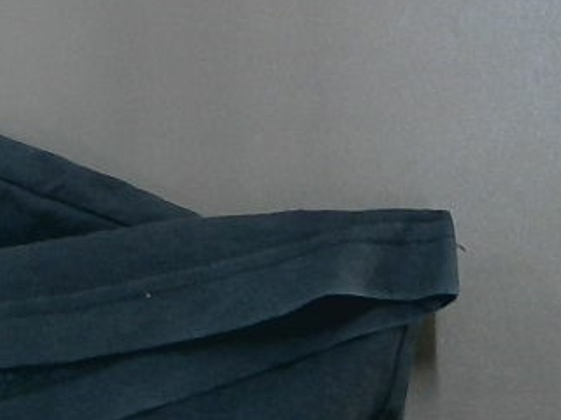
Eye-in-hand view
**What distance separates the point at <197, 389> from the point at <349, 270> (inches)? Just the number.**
2.4

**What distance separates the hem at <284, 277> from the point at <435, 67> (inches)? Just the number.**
3.8

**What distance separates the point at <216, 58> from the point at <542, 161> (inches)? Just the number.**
5.0

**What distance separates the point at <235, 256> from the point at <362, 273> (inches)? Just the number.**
1.6

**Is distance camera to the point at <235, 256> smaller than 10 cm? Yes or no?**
no

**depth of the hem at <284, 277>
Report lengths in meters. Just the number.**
0.259

